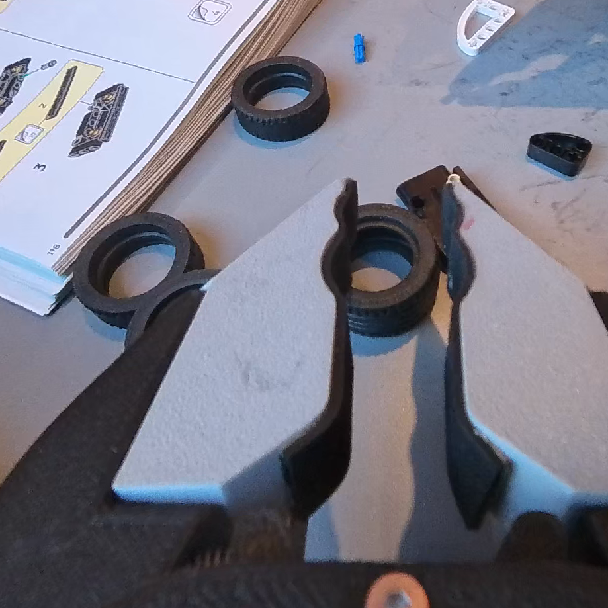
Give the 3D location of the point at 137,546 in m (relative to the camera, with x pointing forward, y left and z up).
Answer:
(0.067, 0.017, -0.026)

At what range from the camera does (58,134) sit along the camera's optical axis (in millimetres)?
245

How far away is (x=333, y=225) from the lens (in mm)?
111

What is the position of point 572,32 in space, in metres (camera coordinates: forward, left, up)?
(0.233, -0.136, 0.137)

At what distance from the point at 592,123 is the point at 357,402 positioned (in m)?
0.156

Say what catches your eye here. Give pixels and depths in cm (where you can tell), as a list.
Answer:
- loose blue pin [359,47]: 24.7 cm
- white curved beam [483,24]: 24.1 cm
- black tyre [389,278]

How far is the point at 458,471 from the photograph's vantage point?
0.078 metres

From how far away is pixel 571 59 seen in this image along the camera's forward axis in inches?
8.85

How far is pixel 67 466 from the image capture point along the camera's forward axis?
7.6 centimetres

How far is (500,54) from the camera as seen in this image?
235 mm

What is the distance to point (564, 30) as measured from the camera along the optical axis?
0.234 m

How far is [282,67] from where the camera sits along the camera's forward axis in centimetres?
24.1
